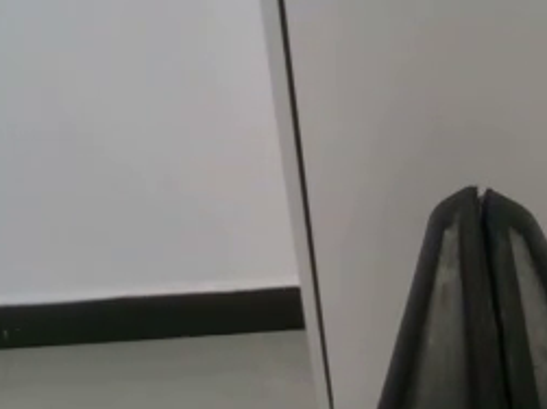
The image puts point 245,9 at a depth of 719 mm.
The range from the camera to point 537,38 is 409 mm.
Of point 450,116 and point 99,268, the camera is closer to point 450,116.
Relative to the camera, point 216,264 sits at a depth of 927 mm.
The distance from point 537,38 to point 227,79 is 417 mm.
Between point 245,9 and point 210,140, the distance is 160 mm.
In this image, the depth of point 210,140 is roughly 820 mm.
